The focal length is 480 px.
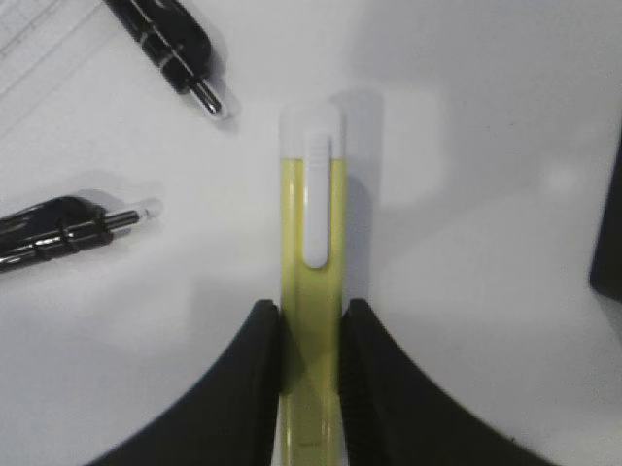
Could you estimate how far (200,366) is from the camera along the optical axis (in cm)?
14.5

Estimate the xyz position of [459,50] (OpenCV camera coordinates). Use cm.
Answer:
(4.2, -4.8, 13.9)

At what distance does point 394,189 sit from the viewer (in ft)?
0.470

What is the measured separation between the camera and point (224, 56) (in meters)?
0.134

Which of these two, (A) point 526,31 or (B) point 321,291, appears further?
(A) point 526,31

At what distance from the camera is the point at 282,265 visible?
0.111 metres

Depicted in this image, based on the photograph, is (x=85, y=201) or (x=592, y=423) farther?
(x=592, y=423)

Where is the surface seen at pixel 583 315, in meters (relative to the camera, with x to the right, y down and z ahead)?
(0.087, 0.032, 0.154)

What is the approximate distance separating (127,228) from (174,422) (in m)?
0.081

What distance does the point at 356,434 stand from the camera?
0.094m

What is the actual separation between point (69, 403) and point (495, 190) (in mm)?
143

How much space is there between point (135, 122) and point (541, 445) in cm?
16.4

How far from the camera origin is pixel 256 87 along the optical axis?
0.445 ft

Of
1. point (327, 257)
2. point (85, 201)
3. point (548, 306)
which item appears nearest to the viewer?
point (327, 257)

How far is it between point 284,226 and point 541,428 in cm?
11.7

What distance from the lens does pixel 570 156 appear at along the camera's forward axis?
14.6 centimetres

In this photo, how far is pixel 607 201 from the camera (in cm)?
14.8

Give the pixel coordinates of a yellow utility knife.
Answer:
(311,321)
